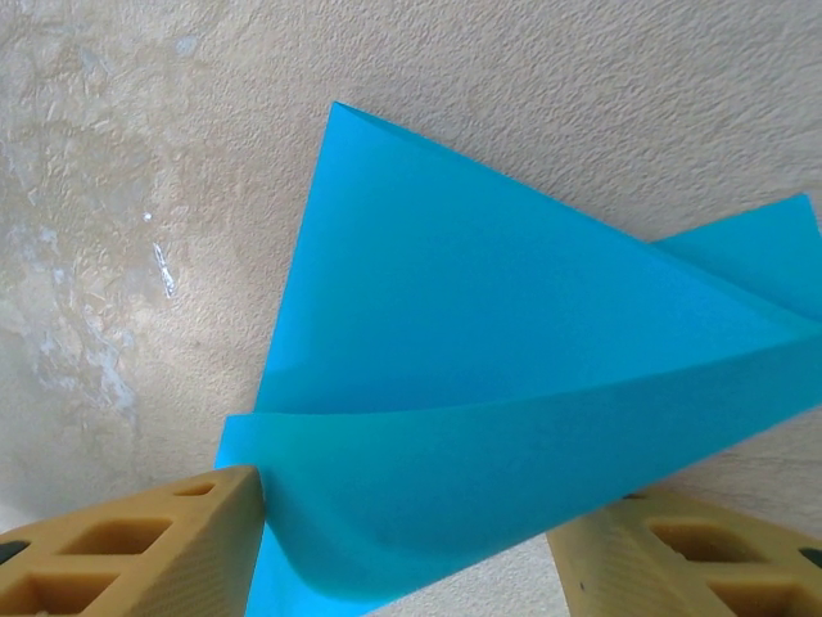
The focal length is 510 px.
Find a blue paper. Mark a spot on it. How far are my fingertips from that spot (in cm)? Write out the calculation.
Where the fingertips would meet: pixel (411, 488), depth ≈ 9.4 cm
Blue paper: pixel (492, 363), depth ≈ 8.2 cm
Forward = object depth − fingertip depth = 8.2 − 9.4 = -1.2 cm
Right of the fingertips ≈ 1.3 cm
Down from the fingertips ≈ -2.5 cm
Distance = √(forward² + right² + down²) = √((-1.2)² + 1.3² + (-2.5)²) = 3.1 cm
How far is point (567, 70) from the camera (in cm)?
6.9
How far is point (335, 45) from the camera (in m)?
0.081
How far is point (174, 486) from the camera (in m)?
0.081
